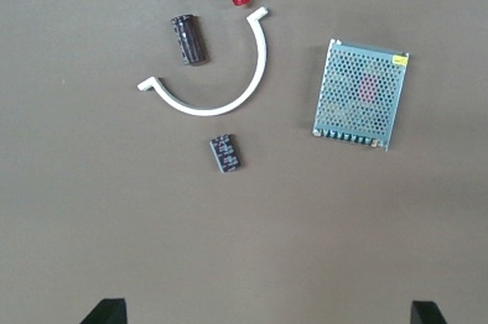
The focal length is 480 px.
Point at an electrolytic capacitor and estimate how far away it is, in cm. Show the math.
Position in the image: (186, 29)
Edges: (181, 15), (196, 63)
Apparent span = √((196 − 181)² + (63 − 15)²) = 50 px
Real span ≈ 6.4 cm
Depth = focal length × real span ÷ apparent span = 480 × 6.4 ÷ 50 = 61.4 cm
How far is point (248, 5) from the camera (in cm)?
63.3
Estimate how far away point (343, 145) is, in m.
0.66
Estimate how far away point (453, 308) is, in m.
0.70
